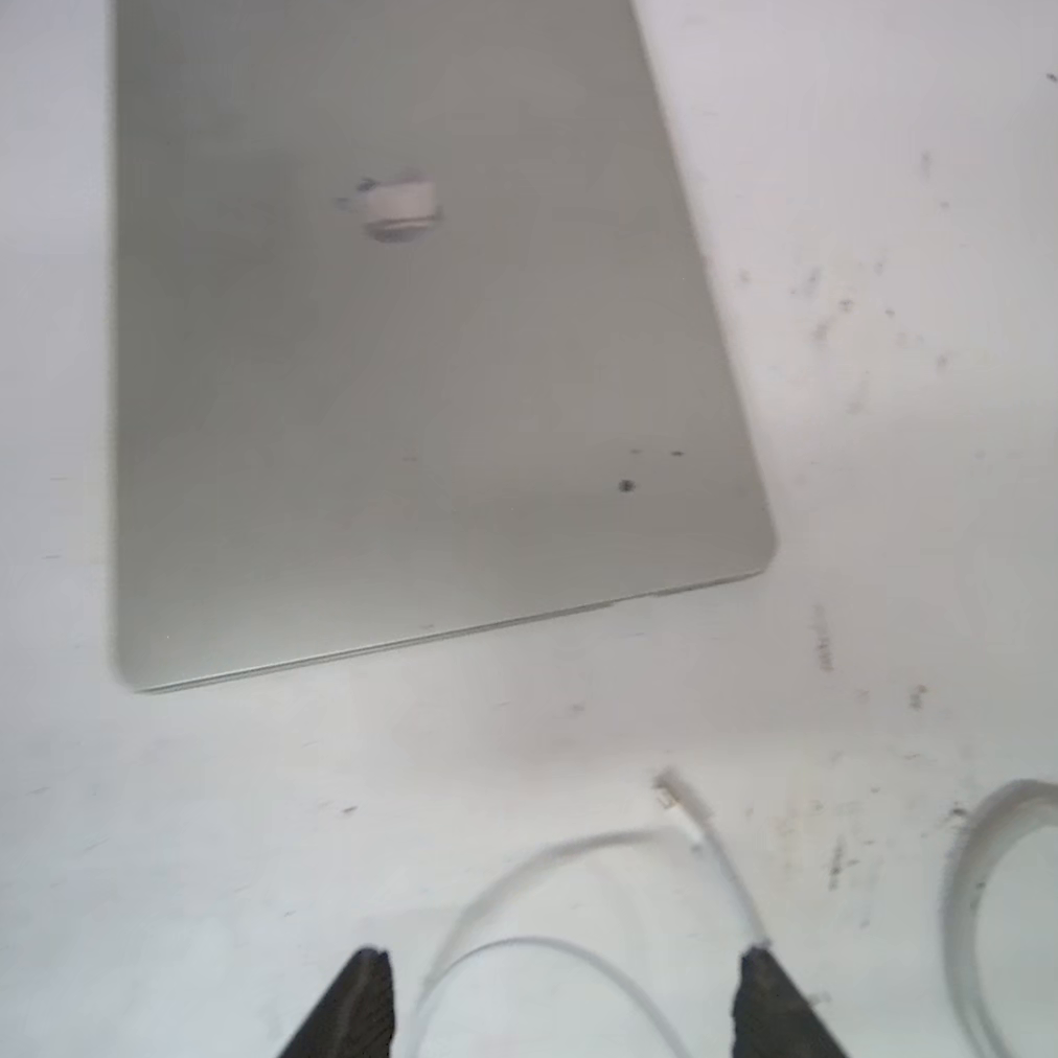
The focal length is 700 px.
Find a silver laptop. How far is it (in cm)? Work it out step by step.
Pixel: (418, 345)
Endpoints: (113, 327), (721, 324)
Apparent span = sqrt((721 - 113)^2 + (327 - 324)^2) = 608 px
Actual span ≈ 21.7 cm
Depth = focal length * actual span / apparent span = 700 * 21.7 / 608 = 25.0 cm
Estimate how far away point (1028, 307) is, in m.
0.267
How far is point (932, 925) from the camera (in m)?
0.209
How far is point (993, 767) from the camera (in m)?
0.222
